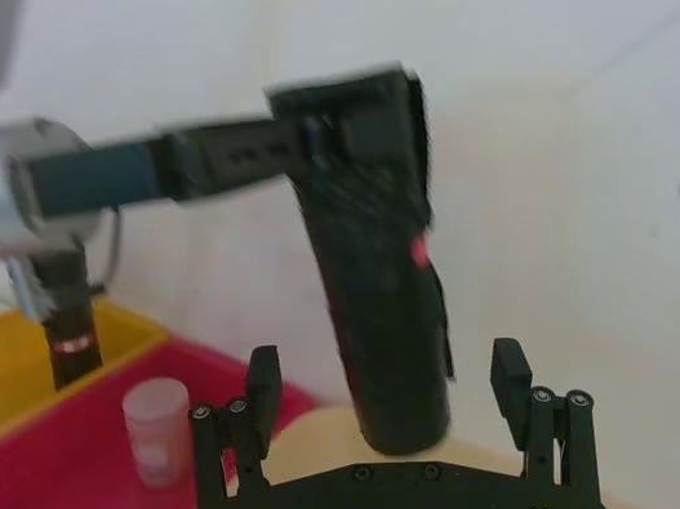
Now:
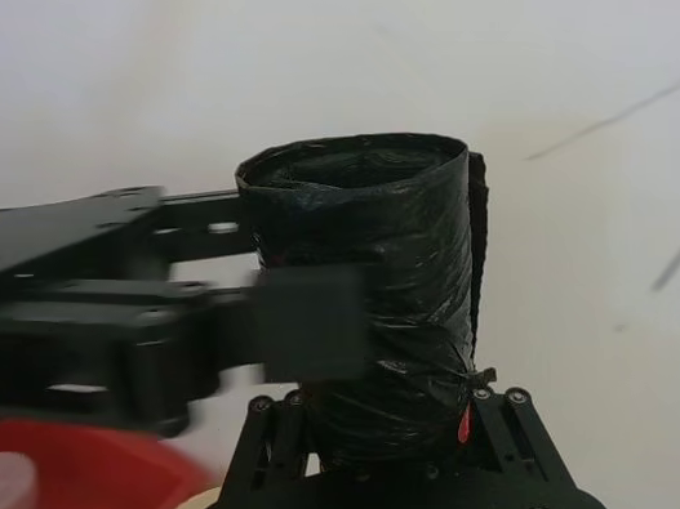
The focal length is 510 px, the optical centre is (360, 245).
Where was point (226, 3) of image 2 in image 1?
[316, 8]
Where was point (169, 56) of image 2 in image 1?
[275, 55]
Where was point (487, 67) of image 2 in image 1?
[519, 27]
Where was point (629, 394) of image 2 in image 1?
[669, 290]
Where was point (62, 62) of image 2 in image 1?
[195, 72]
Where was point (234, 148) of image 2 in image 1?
hidden
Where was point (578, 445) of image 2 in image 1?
[631, 341]
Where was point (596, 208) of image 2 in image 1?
[621, 128]
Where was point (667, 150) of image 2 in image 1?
[674, 71]
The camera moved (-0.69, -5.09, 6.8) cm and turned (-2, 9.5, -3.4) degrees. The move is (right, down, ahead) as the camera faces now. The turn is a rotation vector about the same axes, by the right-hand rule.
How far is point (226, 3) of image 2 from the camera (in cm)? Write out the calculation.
Match in image 1: (316, 8)
Lens distortion: small
Corrected for the turn = (316, 8) rotated by (2, -9.5, 3.4) degrees = (243, -26)
Disparity in y = -26 − 3 = -29 px
Pixels from centre = -26 − 245 = -271 px
Depth = (focal length × move down − pixels from centre × move ahead) / disparity = (510 × (-5.09) − (-271) × 6.8) / (-29) = (-2595.9 − (-1842.8)) / (-29) = -753.1 / (-29) = 26.0 cm
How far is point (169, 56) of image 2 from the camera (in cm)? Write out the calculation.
Match in image 1: (275, 55)
Lens distortion: small
Corrected for the turn = (275, 55) rotated by (2, -9.5, 3.4) degrees = (196, 18)
Disparity in y = 18 − 56 = -38 px
Pixels from centre = 18 − 245 = -227 px
Depth = (focal length × move down − pixels from centre × move ahead) / disparity = (510 × (-5.09) − (-227) × 6.8) / (-38) = (-2595.9 − (-1543.6)) / (-38) = -1052.3 / (-38) = 27.7 cm
